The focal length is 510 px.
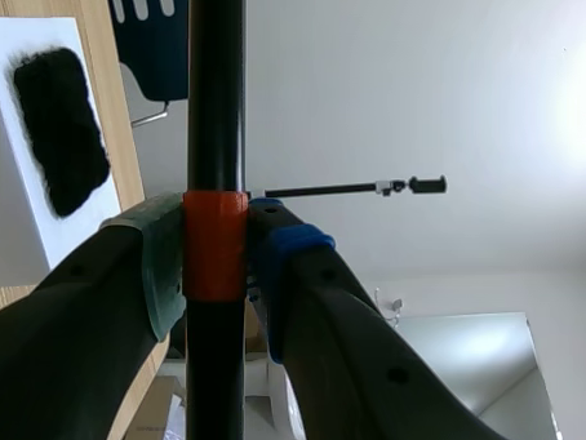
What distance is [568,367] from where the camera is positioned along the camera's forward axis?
8.252 feet

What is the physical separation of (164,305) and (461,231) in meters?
2.412

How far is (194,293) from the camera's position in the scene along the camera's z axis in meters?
0.106

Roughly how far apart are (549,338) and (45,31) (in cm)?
278.2

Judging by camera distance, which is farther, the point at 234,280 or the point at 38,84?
the point at 38,84

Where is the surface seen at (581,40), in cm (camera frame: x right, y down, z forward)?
(91.3, -56.9, 161.4)

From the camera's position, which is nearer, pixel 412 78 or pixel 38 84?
pixel 38 84

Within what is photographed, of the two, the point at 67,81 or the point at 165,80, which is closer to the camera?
the point at 67,81

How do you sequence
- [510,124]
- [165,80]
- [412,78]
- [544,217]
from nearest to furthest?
1. [165,80]
2. [412,78]
3. [510,124]
4. [544,217]

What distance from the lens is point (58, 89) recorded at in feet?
0.987

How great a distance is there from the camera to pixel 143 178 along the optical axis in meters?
1.906

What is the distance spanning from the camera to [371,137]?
1.873m

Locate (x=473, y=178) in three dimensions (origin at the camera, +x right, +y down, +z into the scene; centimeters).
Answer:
(73.2, -17.0, 209.4)

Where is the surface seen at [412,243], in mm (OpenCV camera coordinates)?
(562, 108, 2433)

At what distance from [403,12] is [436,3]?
9.8cm

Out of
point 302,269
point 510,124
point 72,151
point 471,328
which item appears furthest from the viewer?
point 471,328

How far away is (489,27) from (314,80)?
22.03 inches

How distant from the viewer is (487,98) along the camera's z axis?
176.9 centimetres

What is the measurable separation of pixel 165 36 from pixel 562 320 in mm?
2460

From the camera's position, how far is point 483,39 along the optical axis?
1.580 metres

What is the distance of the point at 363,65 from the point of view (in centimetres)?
162.3

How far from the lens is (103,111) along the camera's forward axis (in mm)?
550

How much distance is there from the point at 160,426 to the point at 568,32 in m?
1.977
